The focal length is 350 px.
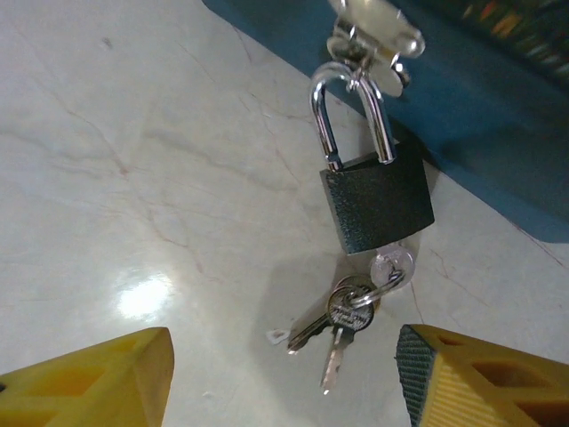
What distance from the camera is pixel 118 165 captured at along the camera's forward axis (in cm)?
14.1

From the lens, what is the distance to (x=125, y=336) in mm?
84

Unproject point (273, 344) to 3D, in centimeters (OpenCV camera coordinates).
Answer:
(-0.3, 4.8, 12.9)

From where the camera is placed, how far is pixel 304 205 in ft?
0.426

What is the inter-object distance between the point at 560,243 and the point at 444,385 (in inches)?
2.98

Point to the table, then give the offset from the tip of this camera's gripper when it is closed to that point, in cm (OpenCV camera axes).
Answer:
(133, 160), offset (-6.1, -5.7, 4.7)

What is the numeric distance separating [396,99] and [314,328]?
0.082 m

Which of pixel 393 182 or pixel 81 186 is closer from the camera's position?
pixel 393 182

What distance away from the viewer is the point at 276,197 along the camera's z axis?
131mm

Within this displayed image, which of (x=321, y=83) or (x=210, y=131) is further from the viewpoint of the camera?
(x=210, y=131)

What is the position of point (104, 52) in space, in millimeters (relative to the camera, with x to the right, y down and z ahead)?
(-73, -67, 144)

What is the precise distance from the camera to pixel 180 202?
0.137 meters

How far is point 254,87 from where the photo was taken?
13.4cm

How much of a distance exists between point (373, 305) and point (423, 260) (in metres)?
0.024

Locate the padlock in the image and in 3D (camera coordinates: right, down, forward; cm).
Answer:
(377, 201), at (3.0, -0.4, 10.9)

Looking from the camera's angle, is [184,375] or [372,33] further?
[184,375]

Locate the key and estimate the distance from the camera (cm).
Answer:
(392, 264), 12.1 cm

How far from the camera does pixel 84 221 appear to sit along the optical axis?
0.142m

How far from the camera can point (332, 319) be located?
0.409ft

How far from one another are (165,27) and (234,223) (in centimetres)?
8.5
